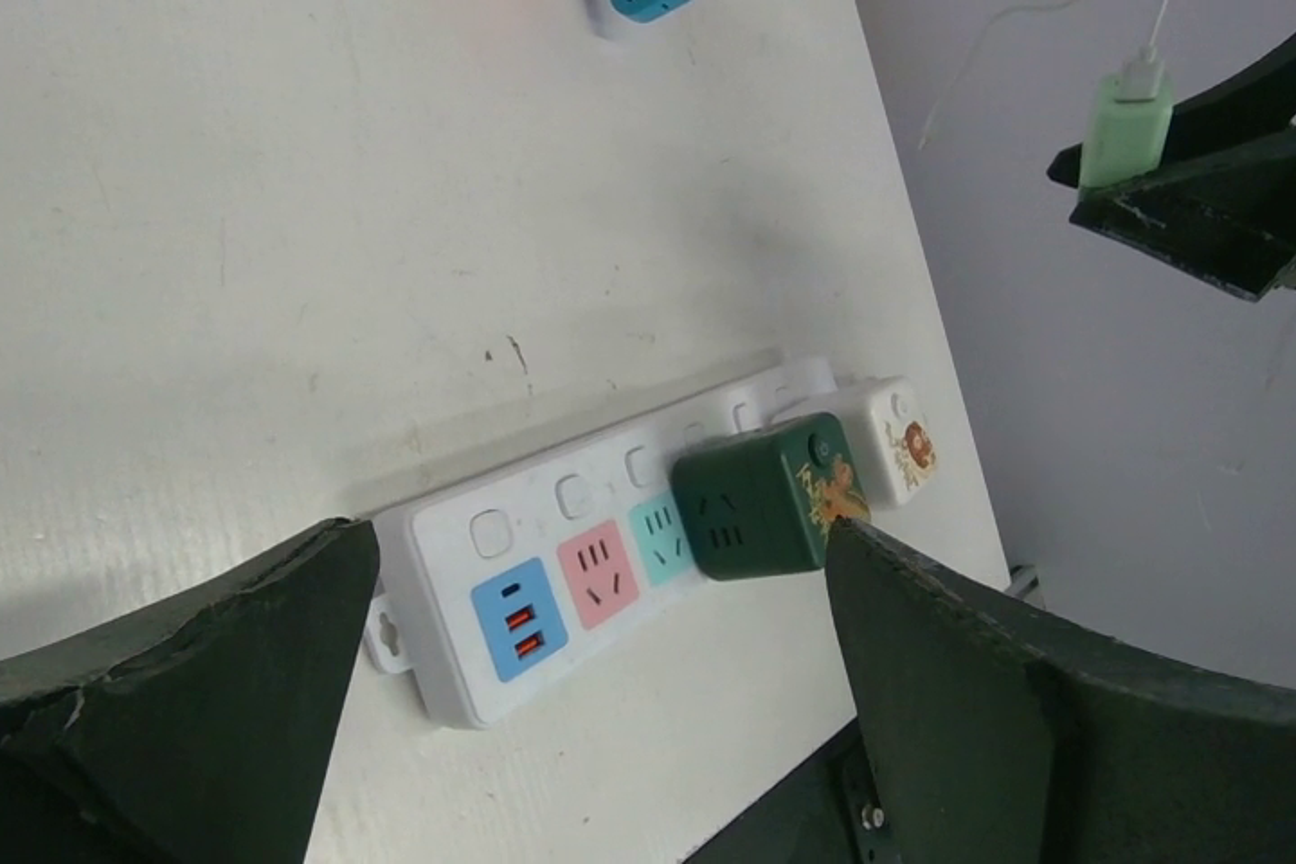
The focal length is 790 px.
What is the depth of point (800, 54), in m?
0.59
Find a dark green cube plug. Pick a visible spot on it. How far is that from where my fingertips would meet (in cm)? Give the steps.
Where the fingertips would meet: pixel (597, 537), depth ≈ 14.9 cm
Dark green cube plug: pixel (765, 486), depth ≈ 31.1 cm
Ahead = object depth − fingertip depth = 31.1 − 14.9 = 16.2 cm
Right of the fingertips ≈ 6.5 cm
Down from the fingertips ≈ 0.0 cm
Distance = √(ahead² + right² + down²) = √(16.2² + 6.5² + 0.0²) = 17.5 cm
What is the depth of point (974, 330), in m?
0.72
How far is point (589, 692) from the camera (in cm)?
32.1
